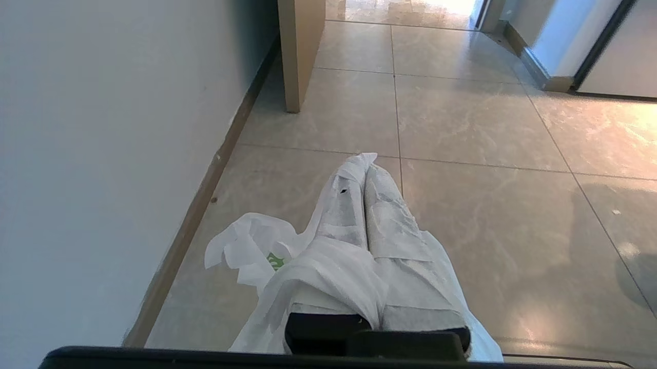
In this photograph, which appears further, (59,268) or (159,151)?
(159,151)

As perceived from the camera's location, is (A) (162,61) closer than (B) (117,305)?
No

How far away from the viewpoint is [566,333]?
78.1cm

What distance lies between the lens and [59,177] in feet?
1.63

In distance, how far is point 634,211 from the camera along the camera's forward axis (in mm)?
1047

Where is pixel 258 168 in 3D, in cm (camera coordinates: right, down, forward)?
(-23.6, -7.0, 113.1)

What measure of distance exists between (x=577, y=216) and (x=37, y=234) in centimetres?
132.0

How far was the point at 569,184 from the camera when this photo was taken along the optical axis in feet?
3.68

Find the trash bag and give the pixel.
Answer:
(313,271)

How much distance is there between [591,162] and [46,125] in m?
1.55

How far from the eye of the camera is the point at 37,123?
0.45 metres

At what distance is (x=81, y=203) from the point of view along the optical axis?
54.5 centimetres

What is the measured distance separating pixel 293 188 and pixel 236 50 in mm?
546

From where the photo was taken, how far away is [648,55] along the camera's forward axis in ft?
4.46

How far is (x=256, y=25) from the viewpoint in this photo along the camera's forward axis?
54.35 inches

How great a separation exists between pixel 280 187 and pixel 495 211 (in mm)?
684

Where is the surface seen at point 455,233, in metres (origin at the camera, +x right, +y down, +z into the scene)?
(0.374, 0.131, 0.969)

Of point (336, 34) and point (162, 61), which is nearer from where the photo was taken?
point (162, 61)
